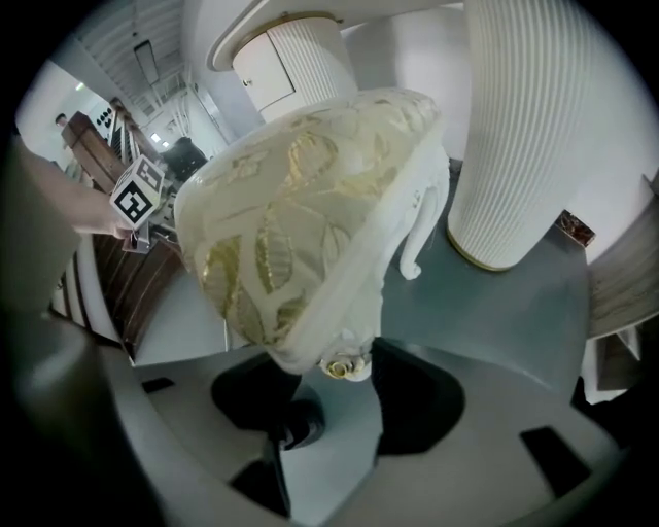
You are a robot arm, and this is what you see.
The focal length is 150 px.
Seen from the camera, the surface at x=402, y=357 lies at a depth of 2.4 inches.
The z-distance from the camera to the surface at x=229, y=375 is 1.7 inches.
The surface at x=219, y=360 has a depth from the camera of 1.9 inches.
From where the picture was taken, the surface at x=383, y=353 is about 2.8 inches away.
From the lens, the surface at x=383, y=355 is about 2.8 inches away.
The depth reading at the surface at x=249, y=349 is 2.4 inches.
